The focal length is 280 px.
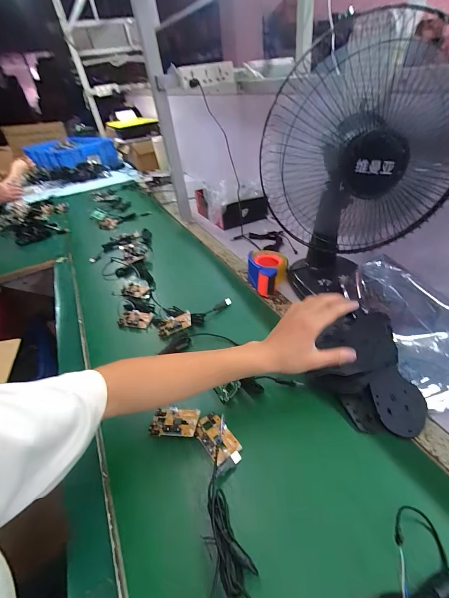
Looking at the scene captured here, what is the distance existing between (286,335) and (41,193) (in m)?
2.13

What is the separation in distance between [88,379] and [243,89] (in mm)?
1112

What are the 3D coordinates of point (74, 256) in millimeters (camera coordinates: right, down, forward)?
(-544, -149, 1072)

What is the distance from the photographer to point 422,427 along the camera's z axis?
1.265 ft

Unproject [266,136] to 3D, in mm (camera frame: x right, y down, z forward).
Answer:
(71, -264, 480)

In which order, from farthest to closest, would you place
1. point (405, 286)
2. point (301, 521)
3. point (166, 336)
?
point (166, 336), point (405, 286), point (301, 521)

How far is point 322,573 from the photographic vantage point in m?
0.34

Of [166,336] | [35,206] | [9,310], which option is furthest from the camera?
[35,206]

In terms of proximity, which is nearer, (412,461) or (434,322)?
(412,461)

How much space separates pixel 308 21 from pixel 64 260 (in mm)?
1220

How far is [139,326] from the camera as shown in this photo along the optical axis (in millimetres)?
667

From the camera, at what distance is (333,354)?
0.40 meters

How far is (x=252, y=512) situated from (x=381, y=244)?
1.746 feet

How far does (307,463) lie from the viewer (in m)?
0.43

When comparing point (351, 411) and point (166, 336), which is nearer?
point (351, 411)

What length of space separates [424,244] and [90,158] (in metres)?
2.41

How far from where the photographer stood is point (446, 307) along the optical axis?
0.47 metres

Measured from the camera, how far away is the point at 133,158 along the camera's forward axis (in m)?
2.13

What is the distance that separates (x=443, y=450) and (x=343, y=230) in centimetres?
44.4

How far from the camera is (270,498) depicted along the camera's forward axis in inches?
16.42

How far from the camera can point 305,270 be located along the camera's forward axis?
27.70 inches

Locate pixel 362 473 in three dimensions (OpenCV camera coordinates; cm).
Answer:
(20.4, 25.9, 38.8)

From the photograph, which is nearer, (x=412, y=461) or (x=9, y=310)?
(x=412, y=461)
